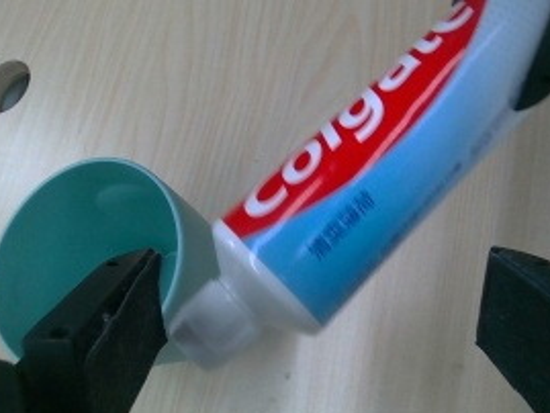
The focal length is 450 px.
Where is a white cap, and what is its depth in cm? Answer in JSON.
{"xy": [213, 328], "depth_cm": 10.7}
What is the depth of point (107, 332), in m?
0.074
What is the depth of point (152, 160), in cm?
30.0
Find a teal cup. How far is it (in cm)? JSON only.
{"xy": [103, 211], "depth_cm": 21.0}
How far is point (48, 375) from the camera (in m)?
0.067
